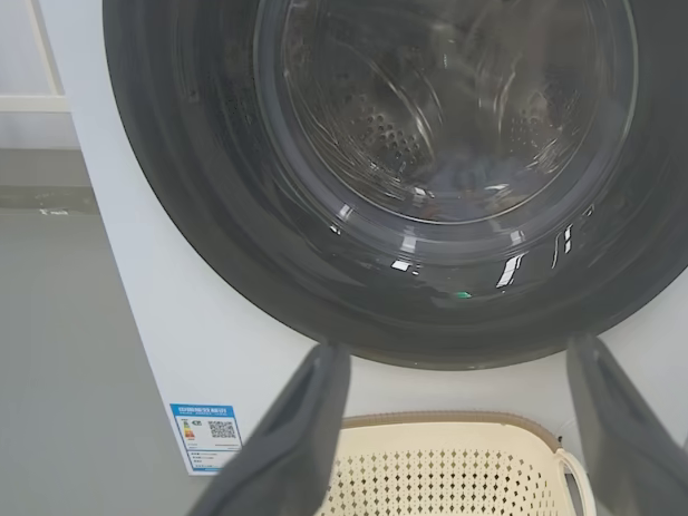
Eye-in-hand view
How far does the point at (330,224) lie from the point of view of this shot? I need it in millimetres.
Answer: 470 millimetres
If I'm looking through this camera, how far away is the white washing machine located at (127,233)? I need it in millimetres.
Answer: 500 millimetres
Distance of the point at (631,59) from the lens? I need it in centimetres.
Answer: 35.1 centimetres
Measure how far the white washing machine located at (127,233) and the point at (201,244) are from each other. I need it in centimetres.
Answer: 7.8 centimetres
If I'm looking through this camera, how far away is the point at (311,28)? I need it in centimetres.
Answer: 41.9 centimetres
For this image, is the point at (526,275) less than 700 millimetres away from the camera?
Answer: yes
